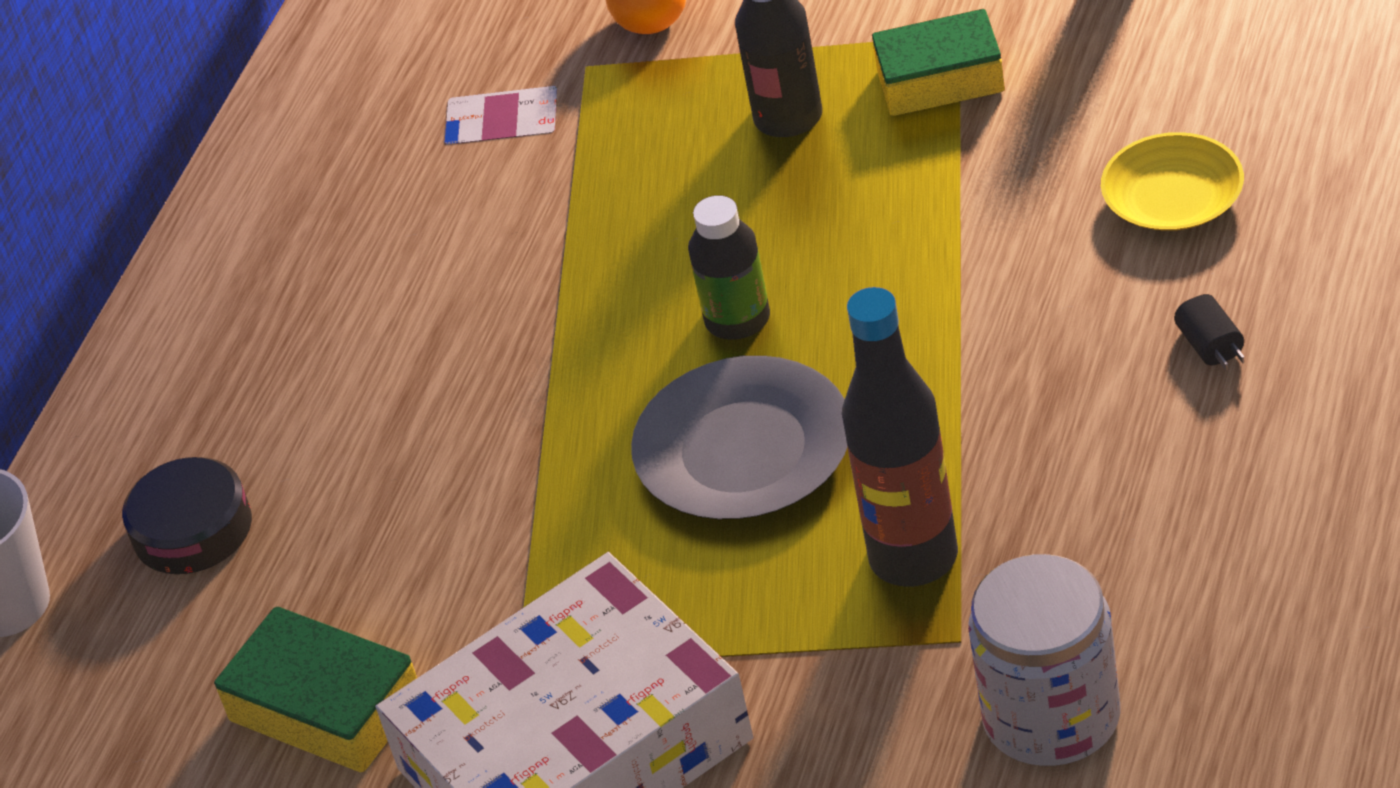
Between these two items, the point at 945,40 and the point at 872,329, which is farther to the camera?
the point at 945,40

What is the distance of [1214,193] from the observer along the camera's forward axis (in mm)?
2433

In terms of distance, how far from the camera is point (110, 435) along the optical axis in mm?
2443

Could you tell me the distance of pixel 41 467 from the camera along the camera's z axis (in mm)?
2431

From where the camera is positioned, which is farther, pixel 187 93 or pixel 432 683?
pixel 187 93

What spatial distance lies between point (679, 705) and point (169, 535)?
0.422 m

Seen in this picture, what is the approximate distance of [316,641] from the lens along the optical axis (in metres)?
2.219

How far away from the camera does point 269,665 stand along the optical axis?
2.211 metres

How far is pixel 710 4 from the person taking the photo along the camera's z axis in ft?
8.785

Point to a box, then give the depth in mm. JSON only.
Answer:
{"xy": [572, 697], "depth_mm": 2116}

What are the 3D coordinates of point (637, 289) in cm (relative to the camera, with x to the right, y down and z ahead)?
(-4.5, -7.6, 246.1)

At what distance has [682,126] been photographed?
257.8 cm

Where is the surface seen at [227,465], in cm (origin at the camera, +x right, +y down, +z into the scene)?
(-32.8, 5.0, 235.8)

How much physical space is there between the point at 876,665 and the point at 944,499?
0.115 m

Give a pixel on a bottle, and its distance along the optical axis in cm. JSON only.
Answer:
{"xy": [727, 271], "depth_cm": 236.2}

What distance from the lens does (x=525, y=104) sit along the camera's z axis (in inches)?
103.41

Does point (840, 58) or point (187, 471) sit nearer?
point (187, 471)

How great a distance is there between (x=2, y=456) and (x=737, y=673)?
2.698 feet

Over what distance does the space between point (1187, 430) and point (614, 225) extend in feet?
1.566
